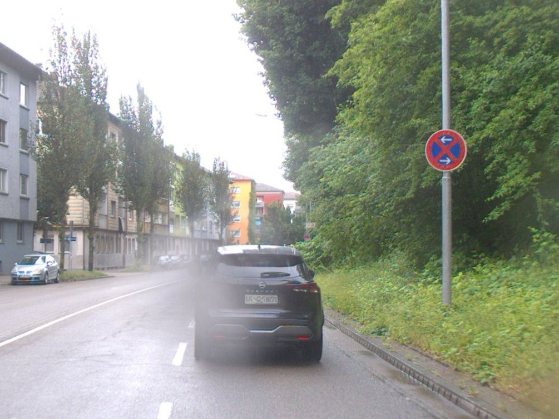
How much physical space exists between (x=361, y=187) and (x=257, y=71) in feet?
82.3

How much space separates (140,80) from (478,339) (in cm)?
6650

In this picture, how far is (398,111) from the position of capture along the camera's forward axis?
769 inches

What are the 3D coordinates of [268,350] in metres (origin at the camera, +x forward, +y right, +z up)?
(11.63, -0.15, -1.74)

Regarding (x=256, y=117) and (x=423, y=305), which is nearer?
(x=423, y=305)

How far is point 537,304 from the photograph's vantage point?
1286 centimetres

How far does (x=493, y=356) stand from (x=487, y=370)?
0.82ft

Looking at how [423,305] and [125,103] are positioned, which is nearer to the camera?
[423,305]

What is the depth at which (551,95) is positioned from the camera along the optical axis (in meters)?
17.3

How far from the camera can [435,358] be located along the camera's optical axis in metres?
12.2

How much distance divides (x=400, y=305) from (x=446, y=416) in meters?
6.48

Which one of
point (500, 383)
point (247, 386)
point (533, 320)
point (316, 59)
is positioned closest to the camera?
point (500, 383)

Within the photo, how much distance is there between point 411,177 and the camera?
19104 millimetres

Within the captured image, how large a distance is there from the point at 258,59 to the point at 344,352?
104 feet

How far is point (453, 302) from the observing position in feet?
44.6

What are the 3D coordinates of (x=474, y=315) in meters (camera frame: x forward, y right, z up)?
(12.41, 2.64, -1.38)

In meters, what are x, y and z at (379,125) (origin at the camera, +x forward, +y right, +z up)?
(20.64, 2.24, 1.80)

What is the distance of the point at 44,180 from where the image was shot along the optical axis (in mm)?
50628

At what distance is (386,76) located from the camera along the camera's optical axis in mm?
19169

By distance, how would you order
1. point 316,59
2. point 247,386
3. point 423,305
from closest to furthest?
point 247,386 < point 423,305 < point 316,59

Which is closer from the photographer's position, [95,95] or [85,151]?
[85,151]

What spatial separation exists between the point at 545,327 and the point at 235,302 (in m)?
3.77

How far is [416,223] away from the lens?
2202 centimetres
